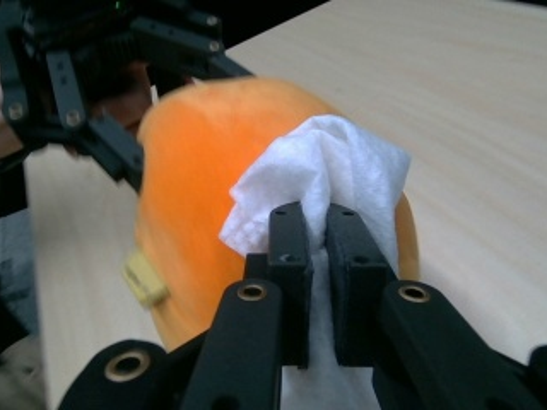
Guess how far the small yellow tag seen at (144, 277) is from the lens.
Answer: Roughly 120 millimeters.
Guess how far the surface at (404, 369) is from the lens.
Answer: Roughly 63 millimeters.
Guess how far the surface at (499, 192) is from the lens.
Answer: Roughly 263 millimeters.
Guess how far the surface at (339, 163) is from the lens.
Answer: Roughly 119 millimeters.
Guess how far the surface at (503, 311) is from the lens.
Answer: Roughly 207 millimeters.
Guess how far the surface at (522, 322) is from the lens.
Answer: Roughly 201 millimeters.
